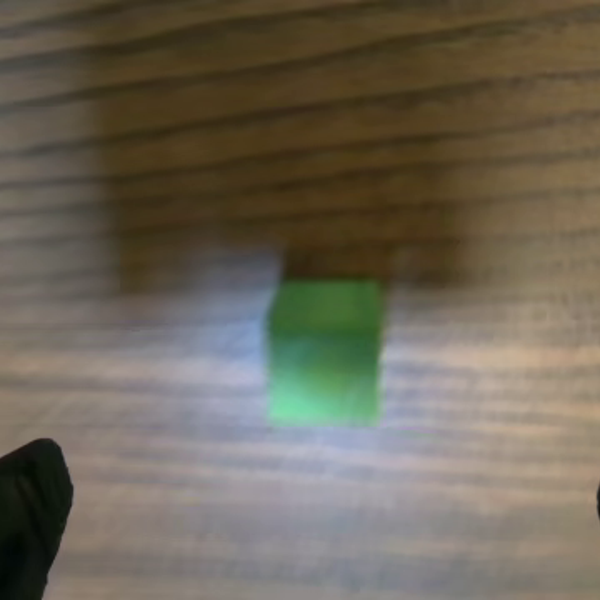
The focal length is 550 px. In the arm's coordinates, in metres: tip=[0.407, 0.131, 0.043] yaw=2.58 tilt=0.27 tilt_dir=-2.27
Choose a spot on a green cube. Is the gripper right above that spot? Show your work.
Green cube: at (325, 352)
Going straight down, the gripper lands at: (340, 392)
Gap right in the picture ≈ -0.003 m
Gap up in the picture ≈ 0.010 m
Picture right, in the arm's axes = (cos(yaw), sin(yaw)) = (cos(2.58), sin(2.58)) = (-0.846, 0.533)
Picture up, in the arm's axes = (-sin(yaw), cos(yaw)) = (-0.533, -0.846)
Move = gap right * picture right + gap up * picture up = -0.003 * (-0.846, 0.533) + 0.010 * (-0.533, -0.846) = (-0.003, -0.010) m
Goal = tip + move = (0.407, 0.131) + (-0.003, -0.010) = (0.404, 0.121) m
Distance to move = sqrt((-0.003)^2 + (-0.010)^2) = 0.010 m
Lined up (within 0.02 m)? 0.010 < 0.02, so yes
